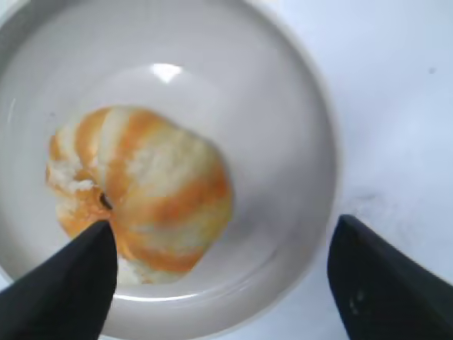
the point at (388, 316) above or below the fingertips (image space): below
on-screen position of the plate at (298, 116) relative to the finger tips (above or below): above
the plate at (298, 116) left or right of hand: right
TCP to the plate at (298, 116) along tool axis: 0.11m
